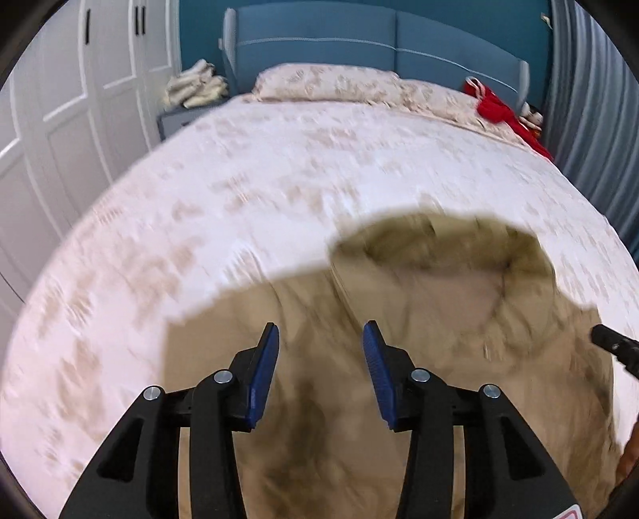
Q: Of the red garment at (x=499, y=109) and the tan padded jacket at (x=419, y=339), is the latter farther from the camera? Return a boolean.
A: False
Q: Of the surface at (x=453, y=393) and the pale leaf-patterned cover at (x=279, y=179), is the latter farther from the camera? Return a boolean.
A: True
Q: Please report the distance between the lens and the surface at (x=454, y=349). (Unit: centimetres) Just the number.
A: 16.6
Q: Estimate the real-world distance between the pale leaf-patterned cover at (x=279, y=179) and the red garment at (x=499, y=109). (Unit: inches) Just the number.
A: 46.9
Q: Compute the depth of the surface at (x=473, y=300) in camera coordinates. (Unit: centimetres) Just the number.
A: 19.8
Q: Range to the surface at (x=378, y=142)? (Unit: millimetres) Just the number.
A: 519
